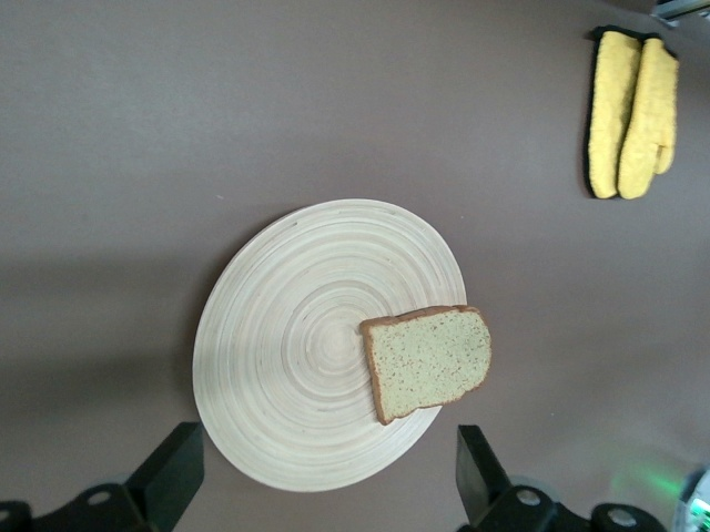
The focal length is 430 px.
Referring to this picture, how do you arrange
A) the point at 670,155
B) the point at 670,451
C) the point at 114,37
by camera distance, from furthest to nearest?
1. the point at 670,451
2. the point at 670,155
3. the point at 114,37

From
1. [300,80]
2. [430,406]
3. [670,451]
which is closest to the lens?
[300,80]

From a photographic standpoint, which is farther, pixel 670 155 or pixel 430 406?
pixel 670 155

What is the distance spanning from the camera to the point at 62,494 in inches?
13.90

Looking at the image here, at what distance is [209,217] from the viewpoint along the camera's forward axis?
37.3 cm

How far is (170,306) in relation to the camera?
0.37 metres

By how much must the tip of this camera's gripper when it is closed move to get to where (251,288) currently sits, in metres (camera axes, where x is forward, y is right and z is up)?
(0.215, -0.084, 0.046)

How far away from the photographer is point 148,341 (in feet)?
1.20

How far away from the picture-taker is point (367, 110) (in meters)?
0.43

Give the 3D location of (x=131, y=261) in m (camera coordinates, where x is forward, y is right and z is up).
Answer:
(0.348, -0.185, 0.008)

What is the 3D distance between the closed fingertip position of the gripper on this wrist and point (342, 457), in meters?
0.33

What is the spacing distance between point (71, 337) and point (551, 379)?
62.0 cm

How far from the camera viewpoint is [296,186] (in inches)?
16.06

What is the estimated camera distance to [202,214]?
1.212 ft

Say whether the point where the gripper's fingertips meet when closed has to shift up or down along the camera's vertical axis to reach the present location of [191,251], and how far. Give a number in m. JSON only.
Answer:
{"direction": "up", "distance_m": 0.079}

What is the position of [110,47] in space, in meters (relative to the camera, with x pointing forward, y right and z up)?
(0.315, -0.184, 0.166)

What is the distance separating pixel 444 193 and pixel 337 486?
344 mm

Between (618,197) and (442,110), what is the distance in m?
0.37

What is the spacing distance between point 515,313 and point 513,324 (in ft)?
0.05

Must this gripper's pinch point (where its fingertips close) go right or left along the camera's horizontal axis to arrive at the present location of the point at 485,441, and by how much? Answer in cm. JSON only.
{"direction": "right", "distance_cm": 5.0}

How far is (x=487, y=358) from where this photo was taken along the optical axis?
0.49 metres

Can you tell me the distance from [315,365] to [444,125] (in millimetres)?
295

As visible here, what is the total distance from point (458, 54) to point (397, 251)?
22.7cm

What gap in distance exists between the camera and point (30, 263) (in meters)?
0.32

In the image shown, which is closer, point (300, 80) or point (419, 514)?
point (300, 80)

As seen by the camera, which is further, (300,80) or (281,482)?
(281,482)

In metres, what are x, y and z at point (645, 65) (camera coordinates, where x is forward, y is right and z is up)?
(0.586, 0.394, 0.282)
